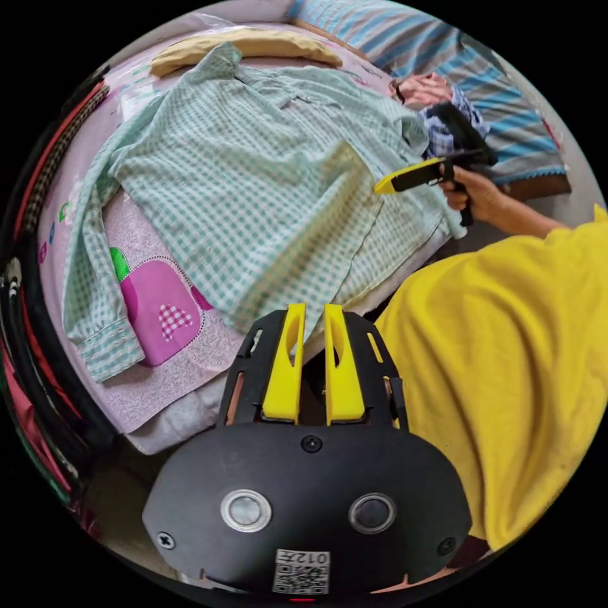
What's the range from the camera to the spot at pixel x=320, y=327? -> Seen from the camera, the spot at pixel x=320, y=327 lies at a depth of 11.1 in.
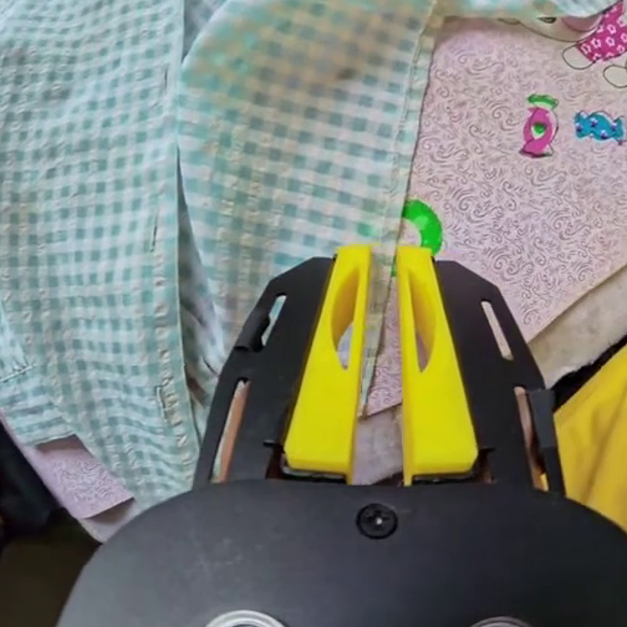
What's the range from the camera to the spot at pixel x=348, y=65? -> Seen from the camera, the spot at pixel x=348, y=65 lies at a depth of 5.2 in.
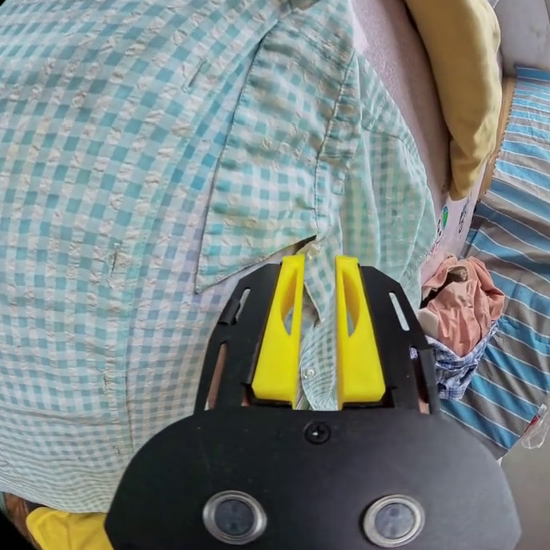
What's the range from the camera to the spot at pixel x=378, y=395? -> Seen from the camera, the spot at pixel x=378, y=395 lies at a depth of 2.3 in.
